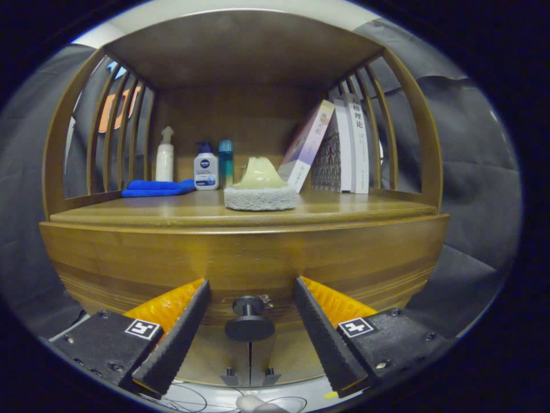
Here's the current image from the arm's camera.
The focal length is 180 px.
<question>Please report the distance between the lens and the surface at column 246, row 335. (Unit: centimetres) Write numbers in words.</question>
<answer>nine centimetres</answer>
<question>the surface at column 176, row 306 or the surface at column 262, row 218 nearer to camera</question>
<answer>the surface at column 176, row 306</answer>
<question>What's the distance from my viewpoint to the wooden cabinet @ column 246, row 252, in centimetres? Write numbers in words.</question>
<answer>thirteen centimetres</answer>
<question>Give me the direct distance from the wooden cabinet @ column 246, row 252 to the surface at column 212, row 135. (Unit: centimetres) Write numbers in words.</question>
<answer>forty-three centimetres</answer>
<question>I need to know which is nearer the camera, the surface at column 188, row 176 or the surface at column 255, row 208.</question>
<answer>the surface at column 255, row 208</answer>
